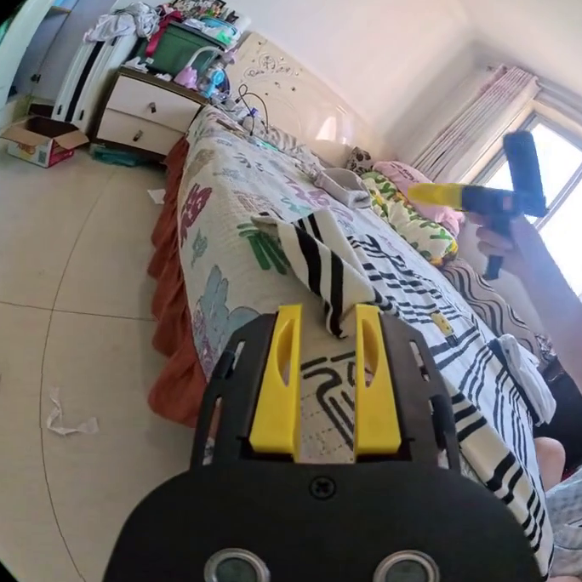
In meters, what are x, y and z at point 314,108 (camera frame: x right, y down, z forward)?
(0.137, -1.519, 1.651)

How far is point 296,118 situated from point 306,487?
7.149 feet

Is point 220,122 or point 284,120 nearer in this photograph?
point 220,122

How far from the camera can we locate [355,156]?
6.467 feet

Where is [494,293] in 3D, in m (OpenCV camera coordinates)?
(1.386, 0.010, 1.245)

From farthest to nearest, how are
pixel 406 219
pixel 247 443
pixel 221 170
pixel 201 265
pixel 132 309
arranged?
pixel 406 219 > pixel 132 309 > pixel 221 170 > pixel 201 265 > pixel 247 443

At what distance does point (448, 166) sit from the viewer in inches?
68.62

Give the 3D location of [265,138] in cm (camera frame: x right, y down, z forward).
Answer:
(-16.0, -79.2, 110.8)

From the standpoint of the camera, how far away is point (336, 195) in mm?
779

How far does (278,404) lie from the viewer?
0.071 m

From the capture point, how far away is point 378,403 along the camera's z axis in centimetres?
6.7

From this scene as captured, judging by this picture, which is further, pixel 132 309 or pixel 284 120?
pixel 284 120

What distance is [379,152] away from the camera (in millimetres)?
2146

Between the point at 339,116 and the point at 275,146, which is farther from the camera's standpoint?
the point at 339,116

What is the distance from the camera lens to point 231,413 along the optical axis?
0.070 m

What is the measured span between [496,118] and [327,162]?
1751 mm

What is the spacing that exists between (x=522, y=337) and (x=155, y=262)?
76.61 inches

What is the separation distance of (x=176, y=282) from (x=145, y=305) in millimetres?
307

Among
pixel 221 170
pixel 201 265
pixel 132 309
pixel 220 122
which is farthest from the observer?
pixel 220 122

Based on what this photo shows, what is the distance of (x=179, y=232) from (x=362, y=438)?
543mm

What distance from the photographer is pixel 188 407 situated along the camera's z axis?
33.4 centimetres

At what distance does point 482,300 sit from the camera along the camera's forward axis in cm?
128.0
